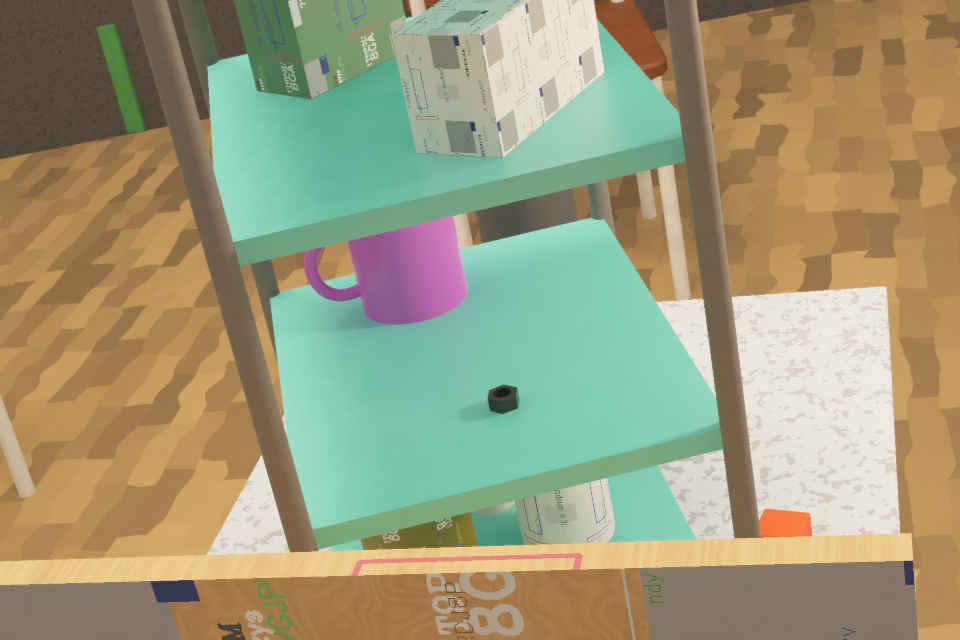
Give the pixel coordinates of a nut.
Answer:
(503,399)

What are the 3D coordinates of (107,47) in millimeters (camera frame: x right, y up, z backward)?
(-981, 717, -4259)

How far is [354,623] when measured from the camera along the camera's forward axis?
785mm

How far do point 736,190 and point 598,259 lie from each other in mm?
2147

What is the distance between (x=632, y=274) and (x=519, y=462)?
255 millimetres

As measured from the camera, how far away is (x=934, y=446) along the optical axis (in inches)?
95.08

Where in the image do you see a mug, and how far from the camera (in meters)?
(401, 273), 1.200 meters

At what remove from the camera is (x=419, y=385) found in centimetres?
113.3

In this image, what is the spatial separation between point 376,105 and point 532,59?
0.475ft

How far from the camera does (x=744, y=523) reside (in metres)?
1.040

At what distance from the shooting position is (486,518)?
1.326 metres

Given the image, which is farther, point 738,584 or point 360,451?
point 360,451

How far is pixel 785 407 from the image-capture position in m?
1.422

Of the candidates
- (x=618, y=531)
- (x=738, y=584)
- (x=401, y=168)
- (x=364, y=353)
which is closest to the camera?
(x=738, y=584)

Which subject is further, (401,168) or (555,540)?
(555,540)

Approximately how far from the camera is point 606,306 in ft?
3.895

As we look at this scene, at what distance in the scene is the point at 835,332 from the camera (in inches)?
59.88

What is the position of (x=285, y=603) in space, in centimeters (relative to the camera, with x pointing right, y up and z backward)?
(-9.5, -13.8, -78.7)

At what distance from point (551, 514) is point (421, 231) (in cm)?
23.8
